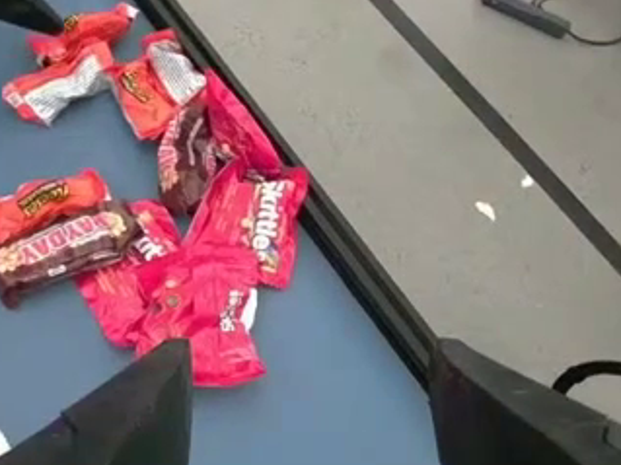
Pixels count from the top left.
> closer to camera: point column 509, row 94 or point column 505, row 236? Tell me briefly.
Should be point column 505, row 236.
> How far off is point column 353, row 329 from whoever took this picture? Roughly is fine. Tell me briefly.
Its depth is about 400 millimetres.
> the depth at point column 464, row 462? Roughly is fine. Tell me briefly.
It's about 92 millimetres away.
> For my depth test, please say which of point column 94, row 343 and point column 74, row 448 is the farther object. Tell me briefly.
Point column 94, row 343 is further away.
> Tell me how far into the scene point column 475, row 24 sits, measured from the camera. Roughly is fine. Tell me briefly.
1979 millimetres or so.
